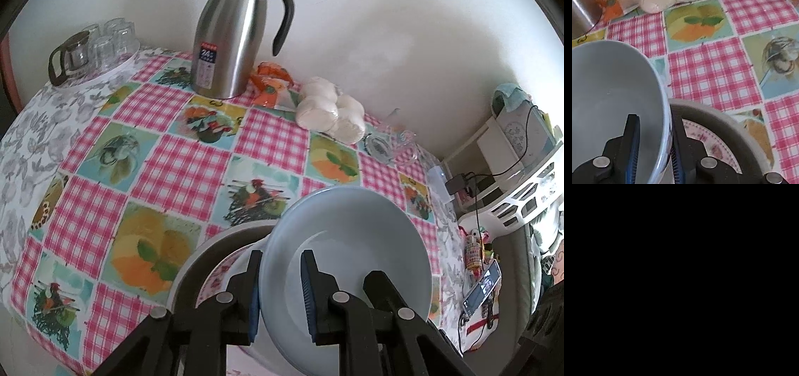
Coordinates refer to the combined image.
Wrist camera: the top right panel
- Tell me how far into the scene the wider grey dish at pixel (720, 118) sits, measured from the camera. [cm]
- 21.7 cm.
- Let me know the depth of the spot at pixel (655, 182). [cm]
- 8.9 cm.
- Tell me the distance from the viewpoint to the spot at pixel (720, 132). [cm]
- 21.3 cm.
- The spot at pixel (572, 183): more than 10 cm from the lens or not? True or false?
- False.
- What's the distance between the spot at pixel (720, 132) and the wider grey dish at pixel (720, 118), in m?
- 0.014 m.
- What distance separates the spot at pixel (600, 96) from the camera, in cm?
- 14.1 cm.
